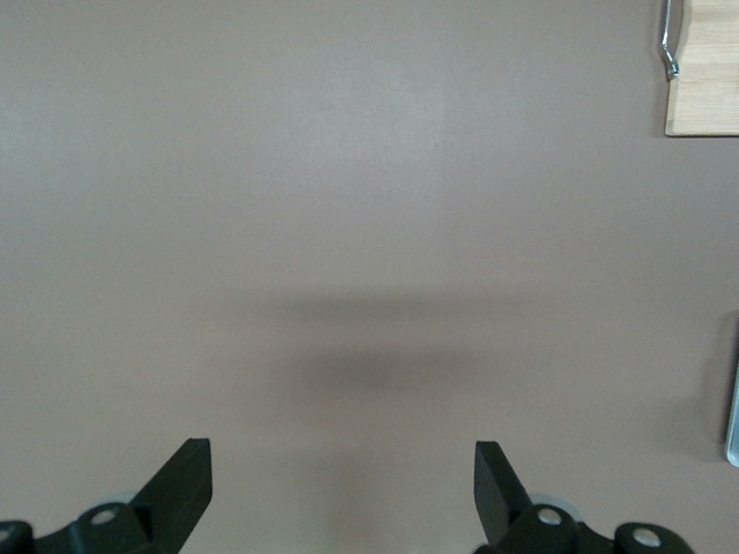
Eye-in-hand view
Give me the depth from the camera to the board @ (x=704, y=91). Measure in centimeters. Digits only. 49.5
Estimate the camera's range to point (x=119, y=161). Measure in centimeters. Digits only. 54.4
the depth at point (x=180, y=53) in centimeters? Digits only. 51.8
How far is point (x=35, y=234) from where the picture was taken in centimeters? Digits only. 56.6
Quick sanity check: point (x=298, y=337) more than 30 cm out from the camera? yep
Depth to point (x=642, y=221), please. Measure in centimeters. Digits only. 52.8
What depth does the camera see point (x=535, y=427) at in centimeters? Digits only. 57.9
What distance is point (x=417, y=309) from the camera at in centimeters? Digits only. 55.9
